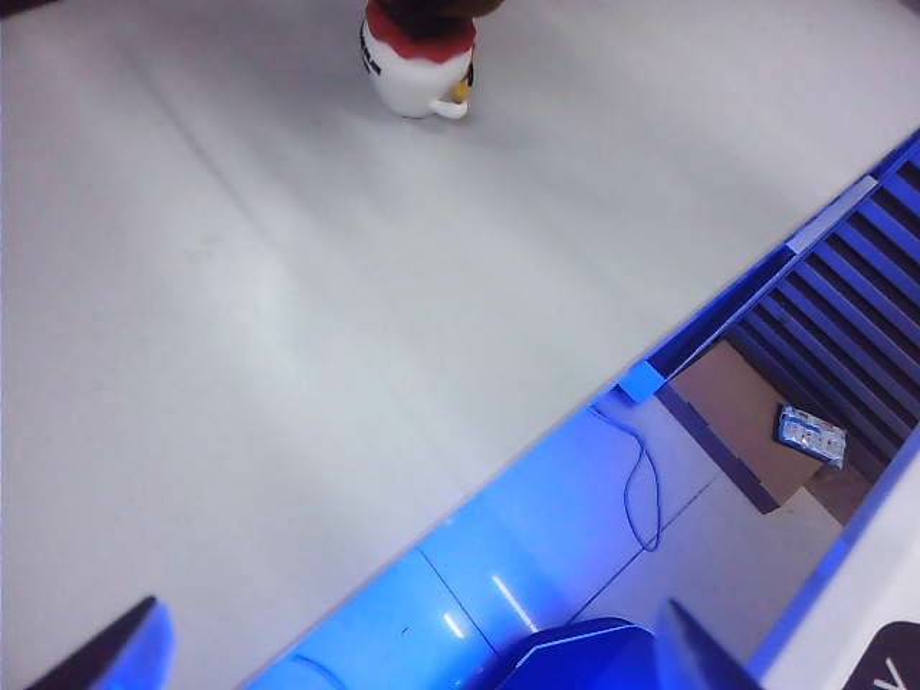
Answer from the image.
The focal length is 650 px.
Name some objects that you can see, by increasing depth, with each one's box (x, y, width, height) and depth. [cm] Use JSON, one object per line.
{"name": "white and red figurine", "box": [361, 0, 142, 119], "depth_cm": 29.6}
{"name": "blue and white packet", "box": [776, 404, 71, 65], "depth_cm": 112.5}
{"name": "cardboard box", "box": [658, 341, 164, 172], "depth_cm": 115.2}

